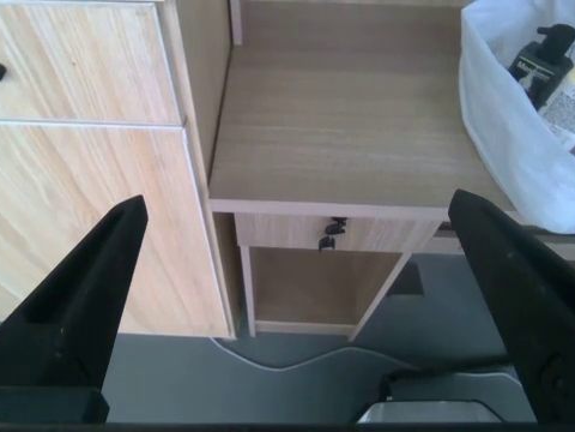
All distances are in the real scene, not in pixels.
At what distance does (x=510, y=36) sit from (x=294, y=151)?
380mm

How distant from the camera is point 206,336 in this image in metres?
1.091

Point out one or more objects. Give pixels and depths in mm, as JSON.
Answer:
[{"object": "bag", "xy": [525, 156], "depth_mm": 468}]

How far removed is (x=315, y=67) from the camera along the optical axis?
0.649 m

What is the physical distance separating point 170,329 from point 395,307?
0.645 m

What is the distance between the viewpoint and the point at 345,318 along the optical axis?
3.368 ft

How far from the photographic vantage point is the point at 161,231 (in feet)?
1.894

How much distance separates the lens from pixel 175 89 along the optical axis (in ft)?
1.216

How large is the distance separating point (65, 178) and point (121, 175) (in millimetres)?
74

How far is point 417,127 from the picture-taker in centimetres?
58.6

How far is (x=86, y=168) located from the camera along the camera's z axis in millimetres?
459

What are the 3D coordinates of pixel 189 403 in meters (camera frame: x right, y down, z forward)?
(-0.251, 0.479, 0.989)

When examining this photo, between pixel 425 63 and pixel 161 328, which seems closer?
pixel 425 63

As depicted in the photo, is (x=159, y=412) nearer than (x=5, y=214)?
No

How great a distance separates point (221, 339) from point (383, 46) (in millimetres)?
823

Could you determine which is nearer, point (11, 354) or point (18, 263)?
point (11, 354)

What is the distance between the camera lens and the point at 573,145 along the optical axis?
1.673 ft

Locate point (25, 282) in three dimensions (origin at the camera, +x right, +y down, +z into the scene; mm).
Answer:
(-526, 134, 756)
